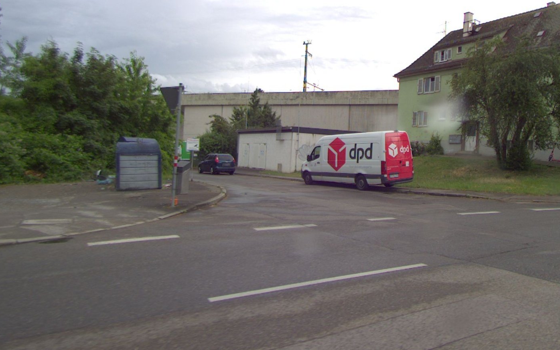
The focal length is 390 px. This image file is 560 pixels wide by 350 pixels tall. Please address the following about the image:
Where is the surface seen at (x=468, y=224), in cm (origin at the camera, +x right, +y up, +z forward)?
(418, -106, 848)

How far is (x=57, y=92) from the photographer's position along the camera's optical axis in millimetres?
20226

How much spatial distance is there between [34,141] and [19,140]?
2.01ft

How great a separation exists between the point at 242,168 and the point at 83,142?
525 inches

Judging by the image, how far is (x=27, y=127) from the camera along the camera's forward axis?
19520 millimetres

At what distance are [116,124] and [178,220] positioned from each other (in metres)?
16.8

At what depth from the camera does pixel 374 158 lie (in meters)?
17.0

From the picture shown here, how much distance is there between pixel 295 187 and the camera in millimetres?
17172

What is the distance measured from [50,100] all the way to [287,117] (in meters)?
38.1

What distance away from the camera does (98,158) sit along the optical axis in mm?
19907

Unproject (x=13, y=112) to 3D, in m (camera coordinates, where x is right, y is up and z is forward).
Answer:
(-12.81, 2.93, 20.12)

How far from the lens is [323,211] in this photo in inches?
403

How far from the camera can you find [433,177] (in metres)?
21.5

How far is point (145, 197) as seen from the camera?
456 inches

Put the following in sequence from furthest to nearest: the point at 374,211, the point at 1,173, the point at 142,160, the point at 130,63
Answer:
the point at 130,63 → the point at 1,173 → the point at 142,160 → the point at 374,211

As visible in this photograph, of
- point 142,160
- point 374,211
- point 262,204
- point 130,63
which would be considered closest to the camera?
point 374,211

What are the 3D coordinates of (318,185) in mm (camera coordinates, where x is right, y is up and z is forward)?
(1782, -470, 18059)

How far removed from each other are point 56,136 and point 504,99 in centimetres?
2173

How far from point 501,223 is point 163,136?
67.1 feet

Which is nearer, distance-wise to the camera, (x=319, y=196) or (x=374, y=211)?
(x=374, y=211)

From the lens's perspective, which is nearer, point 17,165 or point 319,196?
point 319,196

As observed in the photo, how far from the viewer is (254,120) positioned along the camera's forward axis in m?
44.9

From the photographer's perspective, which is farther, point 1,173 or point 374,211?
point 1,173
